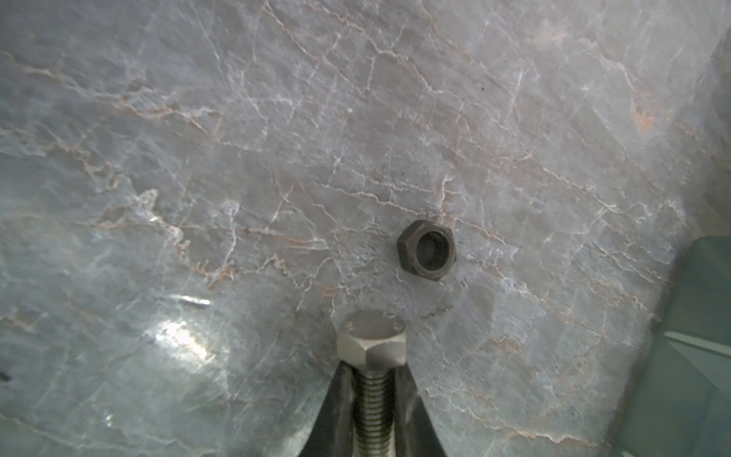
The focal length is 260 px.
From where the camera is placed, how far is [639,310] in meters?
0.15

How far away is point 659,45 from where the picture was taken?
153 millimetres

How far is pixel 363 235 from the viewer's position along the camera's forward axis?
10.4 cm

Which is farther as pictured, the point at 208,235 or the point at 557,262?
the point at 557,262

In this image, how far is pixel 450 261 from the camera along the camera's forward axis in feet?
0.33

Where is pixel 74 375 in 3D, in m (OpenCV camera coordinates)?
(-0.094, 0.044, 0.080)

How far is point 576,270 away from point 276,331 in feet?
0.49

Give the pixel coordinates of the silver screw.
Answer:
(371, 340)

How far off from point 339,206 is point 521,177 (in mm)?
90

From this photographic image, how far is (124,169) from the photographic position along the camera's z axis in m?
0.08

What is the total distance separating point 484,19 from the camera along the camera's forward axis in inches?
4.73

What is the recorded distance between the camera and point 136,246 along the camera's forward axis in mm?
84

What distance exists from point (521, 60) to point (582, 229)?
0.286 feet

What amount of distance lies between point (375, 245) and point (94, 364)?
0.10 meters

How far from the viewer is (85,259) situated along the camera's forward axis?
80 millimetres

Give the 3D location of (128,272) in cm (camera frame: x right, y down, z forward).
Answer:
(-8.0, 1.4, 8.3)

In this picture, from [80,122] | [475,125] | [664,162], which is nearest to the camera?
[80,122]

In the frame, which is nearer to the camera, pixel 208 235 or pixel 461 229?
pixel 208 235
